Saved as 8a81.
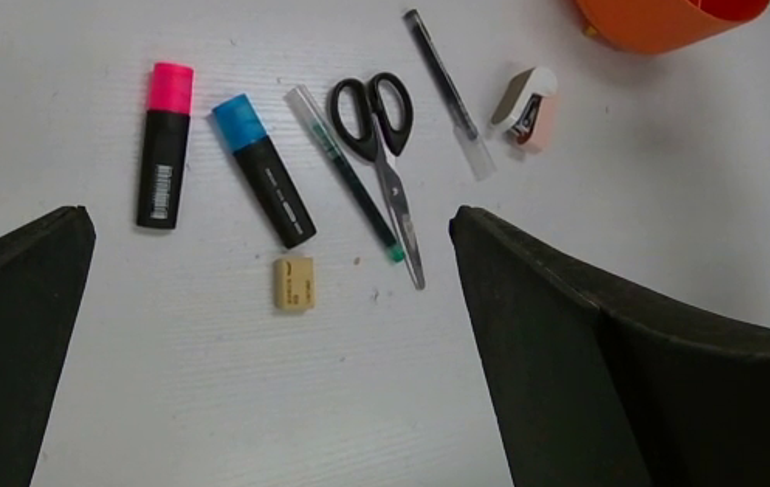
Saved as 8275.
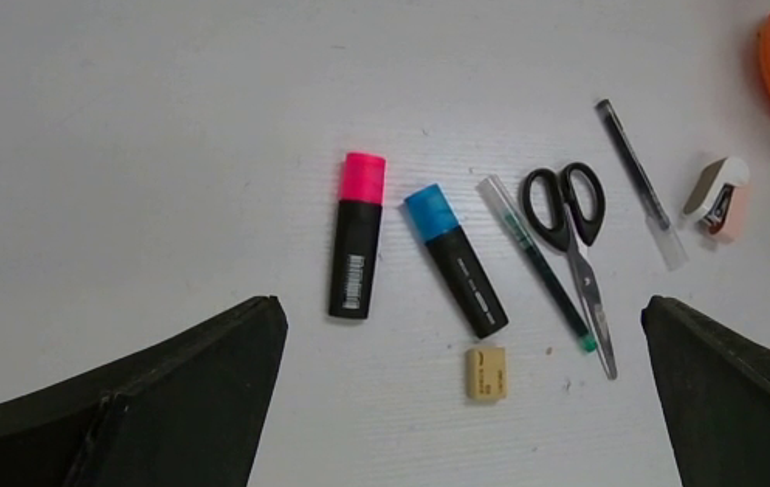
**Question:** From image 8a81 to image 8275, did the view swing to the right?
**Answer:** no

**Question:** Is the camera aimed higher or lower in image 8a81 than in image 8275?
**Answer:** lower

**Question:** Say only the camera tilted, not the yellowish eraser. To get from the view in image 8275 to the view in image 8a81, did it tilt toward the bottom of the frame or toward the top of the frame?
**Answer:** toward the bottom of the frame

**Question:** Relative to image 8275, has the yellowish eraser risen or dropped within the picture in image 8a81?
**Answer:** risen

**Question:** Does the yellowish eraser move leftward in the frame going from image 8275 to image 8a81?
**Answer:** yes

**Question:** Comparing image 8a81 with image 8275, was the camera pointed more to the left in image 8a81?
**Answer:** no

